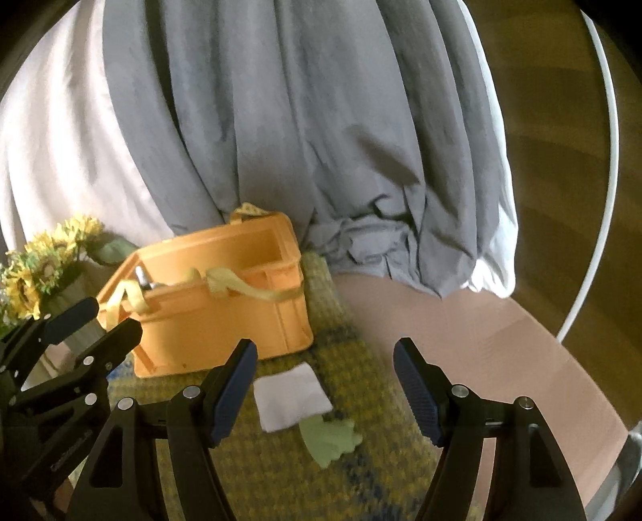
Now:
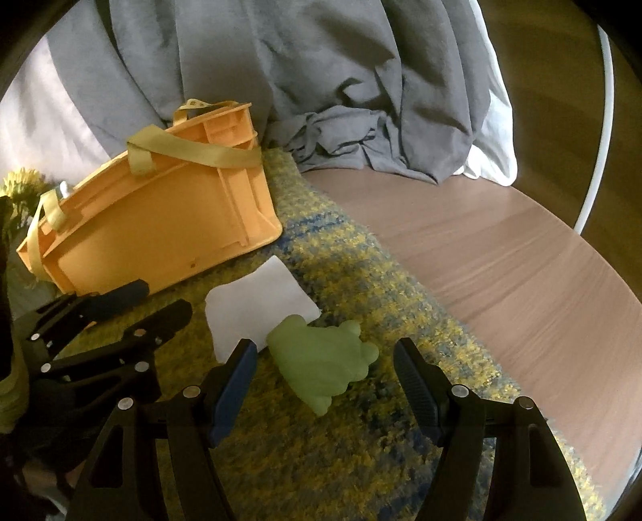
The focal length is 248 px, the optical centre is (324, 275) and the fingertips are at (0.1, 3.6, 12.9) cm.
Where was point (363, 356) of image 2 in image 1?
[353, 441]
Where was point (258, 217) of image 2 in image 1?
[296, 331]
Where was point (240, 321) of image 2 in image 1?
[278, 405]
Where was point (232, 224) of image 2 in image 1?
[278, 335]
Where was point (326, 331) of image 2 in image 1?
[334, 425]
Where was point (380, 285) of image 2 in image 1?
[375, 393]
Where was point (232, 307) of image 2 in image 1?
[273, 394]
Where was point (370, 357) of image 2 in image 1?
[357, 441]
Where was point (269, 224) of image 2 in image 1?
[304, 336]
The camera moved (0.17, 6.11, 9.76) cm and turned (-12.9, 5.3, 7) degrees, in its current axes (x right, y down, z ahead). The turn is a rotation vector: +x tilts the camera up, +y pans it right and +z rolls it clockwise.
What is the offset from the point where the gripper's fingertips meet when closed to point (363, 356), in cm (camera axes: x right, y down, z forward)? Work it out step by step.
In image 1: (353, 441)
Lens distortion: too large to triangulate
Estimated depth ≈ 12.9 cm
Right of the camera ≈ 2.1 cm
Down from the camera ≈ 4.4 cm
Offset = (right, down, depth) - fingertips = (2.1, 4.4, 12.9) - (0.1, 3.6, 12.9) = (2.0, 0.8, 0.0) cm
If I closed now, would that point be between the fingertips? maybe
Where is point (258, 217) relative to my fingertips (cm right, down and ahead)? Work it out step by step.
In image 1: (296, 331)
Lens distortion: too large to triangulate
Estimated depth ≈ 22.6 cm
Right of the camera ≈ -6.3 cm
Down from the camera ≈ -5.5 cm
Offset = (right, down, depth) - fingertips = (-6.3, -5.5, 22.6) - (0.1, 3.6, 12.9) = (-6.4, -9.1, 9.7) cm
If I closed now, would that point be between the fingertips? no
